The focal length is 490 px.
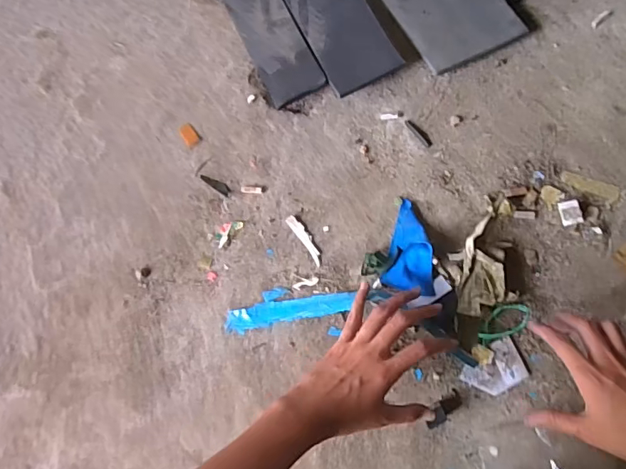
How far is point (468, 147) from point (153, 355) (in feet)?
1.288

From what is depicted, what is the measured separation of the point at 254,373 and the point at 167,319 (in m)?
0.107

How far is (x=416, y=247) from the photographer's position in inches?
18.99

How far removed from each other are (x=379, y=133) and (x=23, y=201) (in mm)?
395

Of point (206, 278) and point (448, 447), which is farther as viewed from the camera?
point (206, 278)

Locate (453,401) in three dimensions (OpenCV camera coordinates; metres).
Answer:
(0.141, 0.164, 0.480)

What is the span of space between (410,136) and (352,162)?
70mm

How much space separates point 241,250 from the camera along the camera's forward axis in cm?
53.5

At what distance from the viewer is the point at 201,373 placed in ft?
1.710

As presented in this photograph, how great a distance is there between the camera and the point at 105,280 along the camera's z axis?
1.816ft

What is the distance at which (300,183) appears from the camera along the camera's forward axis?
53.7cm

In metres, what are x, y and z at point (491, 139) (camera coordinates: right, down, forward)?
(0.195, -0.104, 0.507)

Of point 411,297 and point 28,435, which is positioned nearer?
point 411,297

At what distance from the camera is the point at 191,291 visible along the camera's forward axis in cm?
53.7

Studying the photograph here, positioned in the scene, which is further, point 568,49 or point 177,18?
point 177,18

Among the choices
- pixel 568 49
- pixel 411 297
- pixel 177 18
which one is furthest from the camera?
pixel 177 18

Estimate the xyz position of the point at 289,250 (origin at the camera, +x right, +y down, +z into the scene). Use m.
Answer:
(-0.022, 0.016, 0.525)

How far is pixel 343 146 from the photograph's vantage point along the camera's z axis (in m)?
0.537

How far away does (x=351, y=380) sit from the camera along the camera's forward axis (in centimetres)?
42.6

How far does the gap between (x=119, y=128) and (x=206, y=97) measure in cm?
10.4

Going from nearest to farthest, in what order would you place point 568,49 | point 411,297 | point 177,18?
point 411,297
point 568,49
point 177,18

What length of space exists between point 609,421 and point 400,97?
0.369m

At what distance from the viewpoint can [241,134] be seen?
0.560 metres
